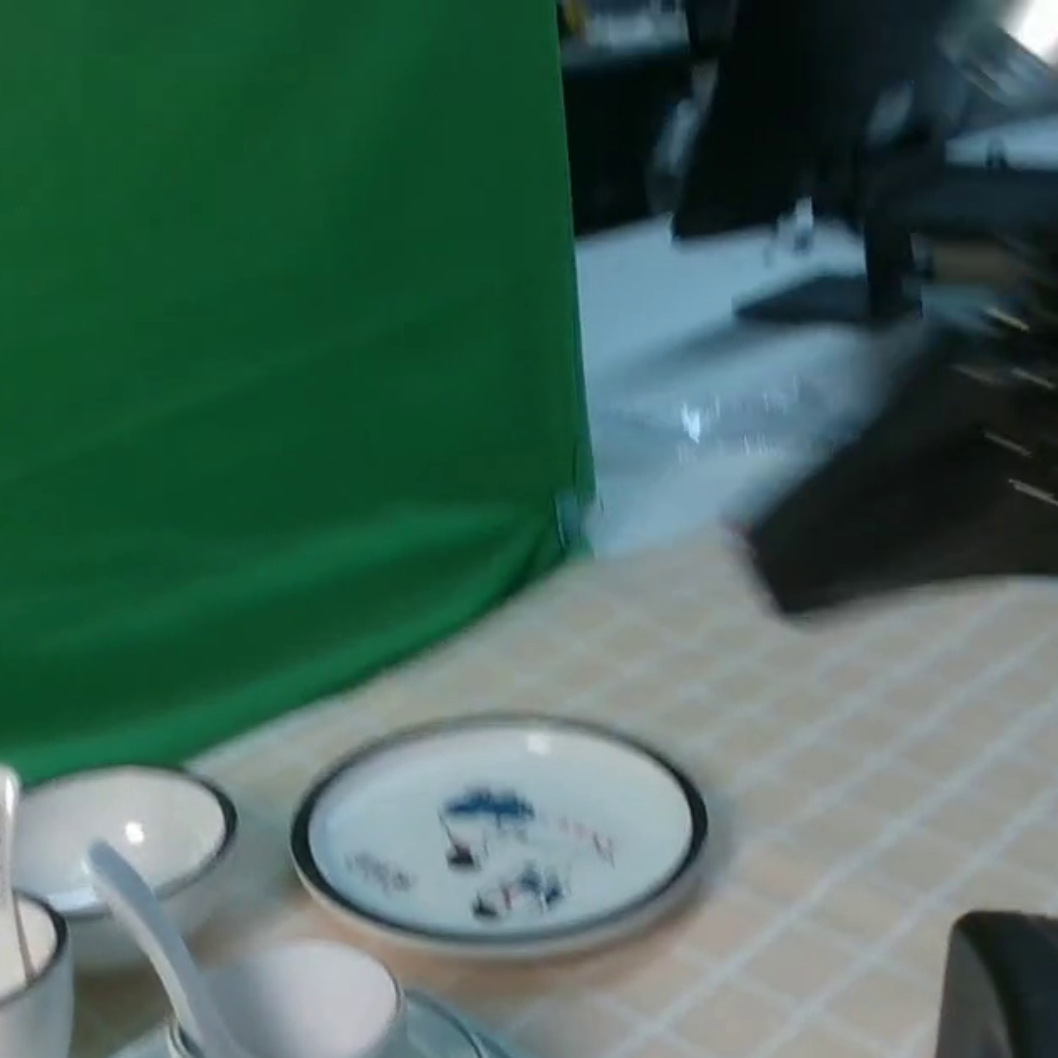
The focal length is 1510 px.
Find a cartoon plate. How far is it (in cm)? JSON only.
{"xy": [503, 832], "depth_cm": 71.2}
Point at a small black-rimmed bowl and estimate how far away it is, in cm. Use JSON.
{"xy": [153, 810], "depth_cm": 66.2}
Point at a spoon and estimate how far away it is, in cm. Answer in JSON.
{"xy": [123, 891], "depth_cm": 44.4}
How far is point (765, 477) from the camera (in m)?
1.160
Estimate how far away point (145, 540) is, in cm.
75.8
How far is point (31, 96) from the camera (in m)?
0.656
